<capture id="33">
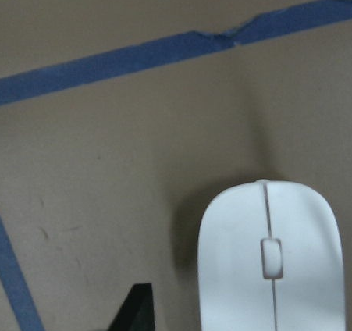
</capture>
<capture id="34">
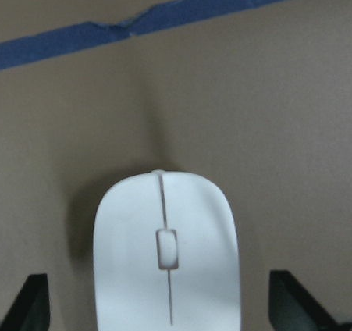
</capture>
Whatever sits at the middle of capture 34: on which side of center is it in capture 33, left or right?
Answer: right
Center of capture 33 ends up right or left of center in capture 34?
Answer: left
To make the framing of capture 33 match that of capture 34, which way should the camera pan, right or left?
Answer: right
